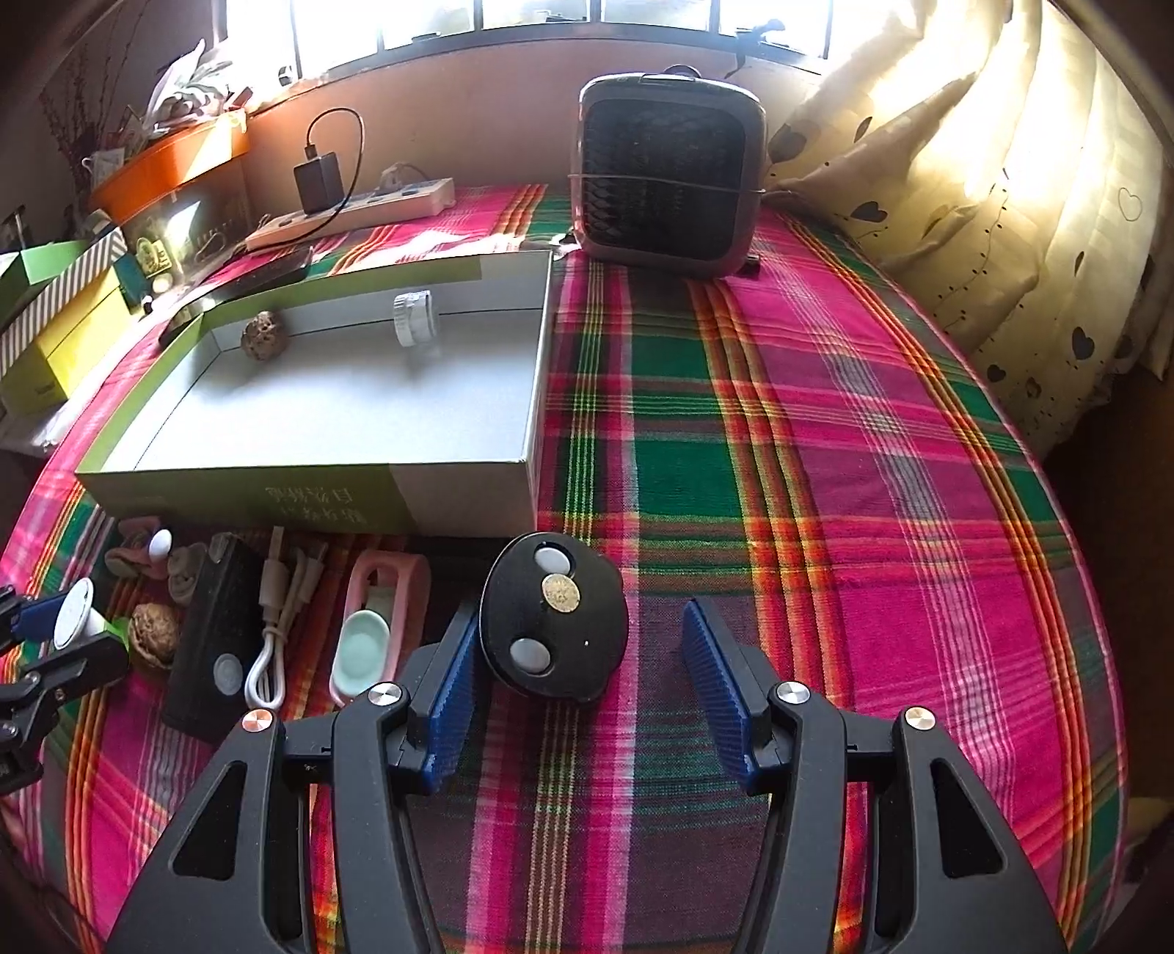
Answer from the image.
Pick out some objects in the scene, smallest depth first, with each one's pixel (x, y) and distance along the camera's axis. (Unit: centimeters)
- pink plastic holder: [363, 643], 9.8 cm
- black round device: [553, 624], 10.4 cm
- white usb cable: [282, 596], 11.5 cm
- green white cardboard box: [301, 404], 18.4 cm
- white plastic cap: [413, 318], 19.1 cm
- black portable heater: [669, 169], 20.5 cm
- black power adapter: [319, 183], 33.7 cm
- white power strip: [425, 199], 35.2 cm

